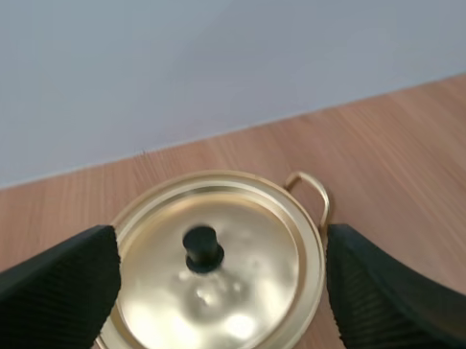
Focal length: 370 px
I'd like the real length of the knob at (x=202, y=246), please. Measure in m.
about 0.034 meters

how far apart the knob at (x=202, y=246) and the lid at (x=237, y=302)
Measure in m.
about 0.043 meters

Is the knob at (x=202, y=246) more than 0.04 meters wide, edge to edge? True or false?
false

